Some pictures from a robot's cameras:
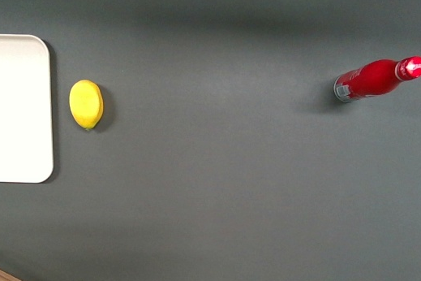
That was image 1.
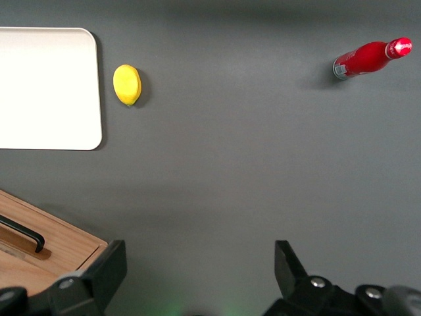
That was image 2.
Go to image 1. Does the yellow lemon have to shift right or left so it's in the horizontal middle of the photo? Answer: right
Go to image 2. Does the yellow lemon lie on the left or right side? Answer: left
